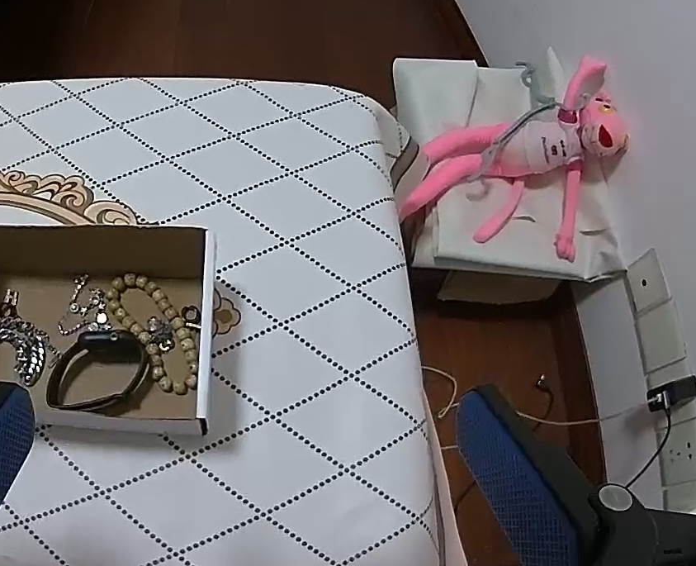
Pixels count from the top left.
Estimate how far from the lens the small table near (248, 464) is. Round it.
0.32 m.
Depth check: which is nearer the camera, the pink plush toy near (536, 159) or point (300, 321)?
Point (300, 321).
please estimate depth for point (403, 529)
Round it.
0.32 m.
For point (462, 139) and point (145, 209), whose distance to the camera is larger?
Point (462, 139).
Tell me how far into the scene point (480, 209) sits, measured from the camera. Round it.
0.79 m.
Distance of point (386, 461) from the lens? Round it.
0.34 m.
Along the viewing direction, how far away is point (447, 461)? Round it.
0.82 m.
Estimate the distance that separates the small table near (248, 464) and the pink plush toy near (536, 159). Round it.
0.68 m.
